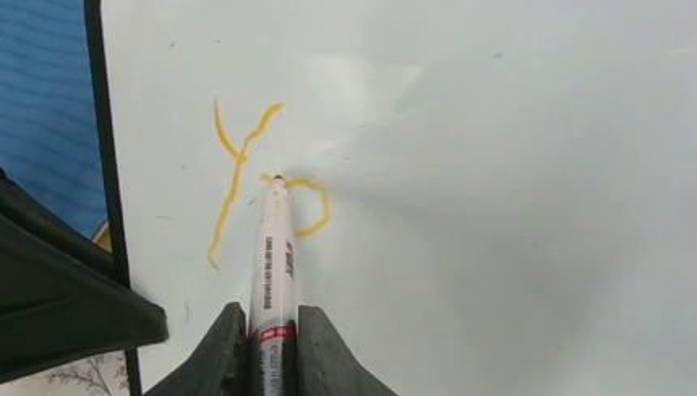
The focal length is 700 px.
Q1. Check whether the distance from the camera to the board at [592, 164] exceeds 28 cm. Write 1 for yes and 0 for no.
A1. 0

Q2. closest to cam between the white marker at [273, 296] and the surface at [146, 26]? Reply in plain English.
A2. Of the surface at [146, 26] and the white marker at [273, 296], the one nearer the lens is the white marker at [273, 296].

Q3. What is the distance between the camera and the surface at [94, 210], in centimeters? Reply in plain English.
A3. From where the picture was taken, the surface at [94, 210] is about 35.8 cm away.

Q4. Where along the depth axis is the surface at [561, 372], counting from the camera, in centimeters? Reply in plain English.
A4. Along the camera's viewing axis, the surface at [561, 372] is 21.2 cm out.

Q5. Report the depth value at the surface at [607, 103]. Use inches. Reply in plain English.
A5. Seen from the camera, the surface at [607, 103] lies at a depth of 7.0 in.

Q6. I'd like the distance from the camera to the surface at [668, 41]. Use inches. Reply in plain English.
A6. The surface at [668, 41] sits 6.7 in from the camera.

